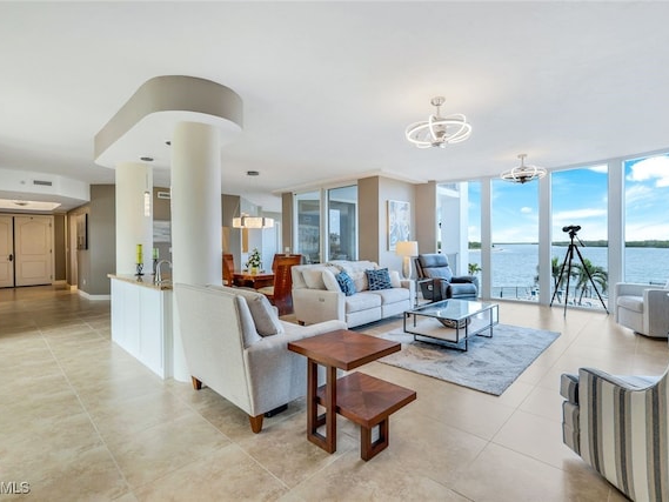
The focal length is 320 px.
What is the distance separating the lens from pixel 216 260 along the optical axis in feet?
10.0

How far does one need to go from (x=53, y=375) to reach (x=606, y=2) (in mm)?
5311

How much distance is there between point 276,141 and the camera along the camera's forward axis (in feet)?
14.9

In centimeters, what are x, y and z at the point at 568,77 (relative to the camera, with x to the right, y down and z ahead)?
(204, -152, 290)

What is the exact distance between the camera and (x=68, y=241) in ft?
31.0

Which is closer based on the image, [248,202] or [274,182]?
[274,182]

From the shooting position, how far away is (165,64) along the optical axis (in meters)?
2.51

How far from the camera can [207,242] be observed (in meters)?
2.97

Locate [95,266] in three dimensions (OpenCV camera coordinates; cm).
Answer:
(-563, 36, 747)

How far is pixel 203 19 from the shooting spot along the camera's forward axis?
6.66ft

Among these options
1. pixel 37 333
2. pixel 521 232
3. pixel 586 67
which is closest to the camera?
pixel 586 67

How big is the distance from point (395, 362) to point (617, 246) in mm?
5065

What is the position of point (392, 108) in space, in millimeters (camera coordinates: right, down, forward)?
(614, -1532, 3518)

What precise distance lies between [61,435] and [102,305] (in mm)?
5593

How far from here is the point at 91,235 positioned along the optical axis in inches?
295

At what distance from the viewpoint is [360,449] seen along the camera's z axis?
6.53 feet

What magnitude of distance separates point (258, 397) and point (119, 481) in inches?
32.4

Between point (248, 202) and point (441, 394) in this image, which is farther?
point (248, 202)

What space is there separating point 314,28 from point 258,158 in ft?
11.3

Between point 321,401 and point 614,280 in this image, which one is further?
point 614,280

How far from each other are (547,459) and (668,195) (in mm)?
5804

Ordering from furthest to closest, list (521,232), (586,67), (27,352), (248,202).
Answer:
1. (248,202)
2. (521,232)
3. (27,352)
4. (586,67)

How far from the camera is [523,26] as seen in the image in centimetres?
221
